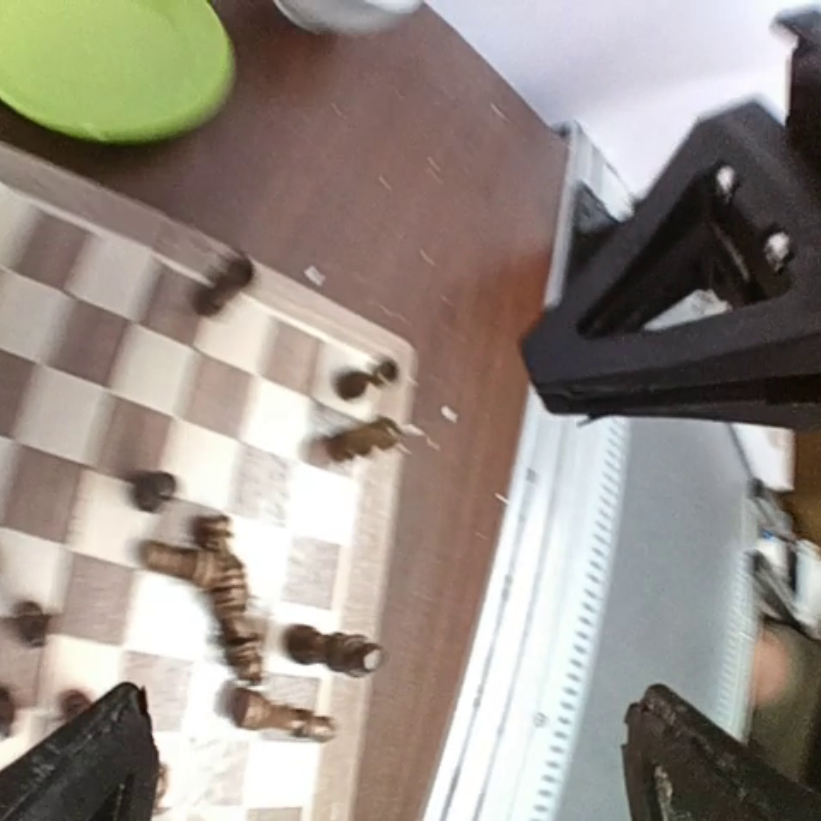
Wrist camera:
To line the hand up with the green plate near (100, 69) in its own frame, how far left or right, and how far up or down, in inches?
Left: 6.1 inches, then up: 6.3 inches
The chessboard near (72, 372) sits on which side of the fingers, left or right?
Left
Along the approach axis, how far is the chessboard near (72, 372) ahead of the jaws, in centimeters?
Roughly 12.3 centimeters
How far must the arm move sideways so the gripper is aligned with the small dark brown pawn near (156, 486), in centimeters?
Left: 8.5 centimeters
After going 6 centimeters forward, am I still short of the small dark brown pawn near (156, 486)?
Yes
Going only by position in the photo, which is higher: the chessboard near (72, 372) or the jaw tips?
The chessboard near (72, 372)
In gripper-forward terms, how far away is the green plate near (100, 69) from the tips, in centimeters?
Roughly 22.9 centimeters
